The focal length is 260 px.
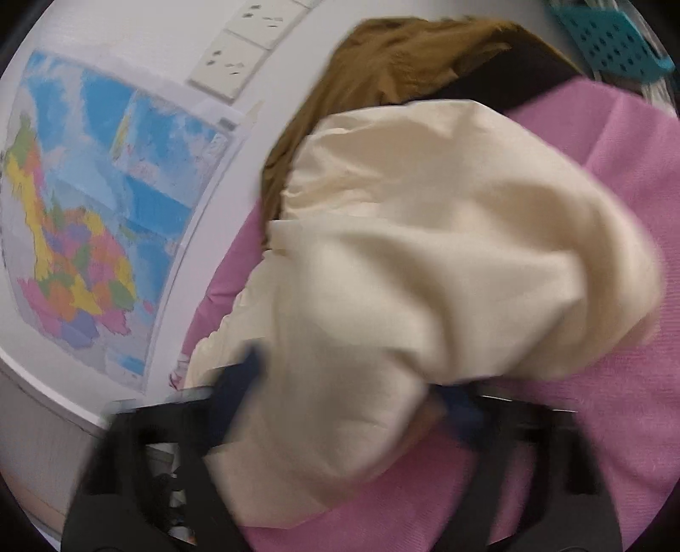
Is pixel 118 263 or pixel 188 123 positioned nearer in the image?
pixel 188 123

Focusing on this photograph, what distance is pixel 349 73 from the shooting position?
0.231 metres

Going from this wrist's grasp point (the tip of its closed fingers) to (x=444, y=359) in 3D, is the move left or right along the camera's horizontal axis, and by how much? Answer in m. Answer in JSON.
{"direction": "right", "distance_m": 0.030}

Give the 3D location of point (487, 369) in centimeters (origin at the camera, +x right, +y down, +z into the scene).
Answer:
(4.4, 2.8, 6.6)

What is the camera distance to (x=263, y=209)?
14.06 inches

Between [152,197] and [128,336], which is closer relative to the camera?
[152,197]

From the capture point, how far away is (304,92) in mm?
290

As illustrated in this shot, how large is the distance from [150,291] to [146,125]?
334mm

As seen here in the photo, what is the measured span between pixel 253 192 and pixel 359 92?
0.790ft

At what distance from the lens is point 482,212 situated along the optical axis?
3.12 inches

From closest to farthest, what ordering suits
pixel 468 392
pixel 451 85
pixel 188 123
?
pixel 468 392
pixel 451 85
pixel 188 123

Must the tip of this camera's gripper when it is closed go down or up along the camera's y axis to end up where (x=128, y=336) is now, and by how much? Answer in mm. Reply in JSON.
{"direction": "down", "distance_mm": 129}

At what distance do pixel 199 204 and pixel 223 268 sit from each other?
0.407 ft

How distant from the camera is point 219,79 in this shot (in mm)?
252

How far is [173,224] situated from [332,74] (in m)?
0.336

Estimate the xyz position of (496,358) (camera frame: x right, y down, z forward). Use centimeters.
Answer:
(4.6, 2.5, 6.5)

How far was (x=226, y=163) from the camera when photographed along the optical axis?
332mm

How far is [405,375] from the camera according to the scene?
71 millimetres

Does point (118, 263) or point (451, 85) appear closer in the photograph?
point (451, 85)

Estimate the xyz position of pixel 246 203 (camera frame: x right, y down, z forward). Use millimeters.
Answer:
(-148, -110, 377)

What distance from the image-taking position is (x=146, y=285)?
429mm

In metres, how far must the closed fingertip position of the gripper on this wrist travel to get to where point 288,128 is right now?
0.289

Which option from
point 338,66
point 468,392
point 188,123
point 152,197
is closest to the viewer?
point 468,392

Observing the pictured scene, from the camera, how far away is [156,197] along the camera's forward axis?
33.4 centimetres

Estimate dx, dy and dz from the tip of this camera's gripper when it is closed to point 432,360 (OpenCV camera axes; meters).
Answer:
(0.026, -0.011, -0.059)

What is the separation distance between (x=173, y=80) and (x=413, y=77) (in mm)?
327

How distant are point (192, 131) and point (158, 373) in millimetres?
704
